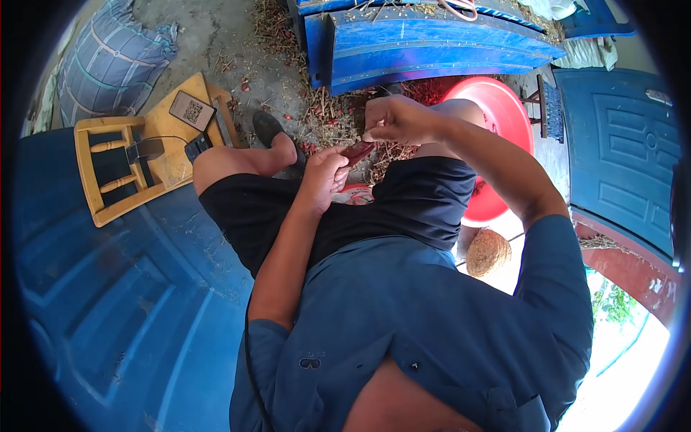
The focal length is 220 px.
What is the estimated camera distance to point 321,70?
42.4 cm

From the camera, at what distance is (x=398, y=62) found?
1.418ft

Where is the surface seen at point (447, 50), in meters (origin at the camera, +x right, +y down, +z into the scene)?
(0.233, -0.397, 0.389)

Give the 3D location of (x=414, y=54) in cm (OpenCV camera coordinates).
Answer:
(14.8, -37.0, 39.8)

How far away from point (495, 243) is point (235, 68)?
4.779 feet

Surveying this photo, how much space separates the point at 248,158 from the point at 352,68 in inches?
11.70

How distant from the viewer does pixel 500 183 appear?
0.901 feet

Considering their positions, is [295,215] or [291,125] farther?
[291,125]

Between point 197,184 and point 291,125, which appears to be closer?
point 197,184

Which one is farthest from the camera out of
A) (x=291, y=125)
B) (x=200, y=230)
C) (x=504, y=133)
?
(x=504, y=133)

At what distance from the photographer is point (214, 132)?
48.2 cm

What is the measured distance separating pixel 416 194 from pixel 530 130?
0.907m

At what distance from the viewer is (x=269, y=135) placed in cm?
75.1

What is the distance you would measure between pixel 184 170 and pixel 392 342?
2.149 feet

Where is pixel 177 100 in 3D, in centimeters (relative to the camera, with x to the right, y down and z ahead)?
(-49.5, -32.5, 42.0)

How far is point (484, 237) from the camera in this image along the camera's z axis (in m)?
1.035

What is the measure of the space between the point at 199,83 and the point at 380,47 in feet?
1.624

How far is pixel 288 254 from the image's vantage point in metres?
0.354

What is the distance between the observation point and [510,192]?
0.268m

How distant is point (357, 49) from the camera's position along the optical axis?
340mm

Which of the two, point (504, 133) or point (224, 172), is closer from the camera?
point (224, 172)

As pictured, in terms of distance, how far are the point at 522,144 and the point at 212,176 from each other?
128.6 centimetres

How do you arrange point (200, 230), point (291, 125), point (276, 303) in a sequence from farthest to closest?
point (291, 125)
point (200, 230)
point (276, 303)
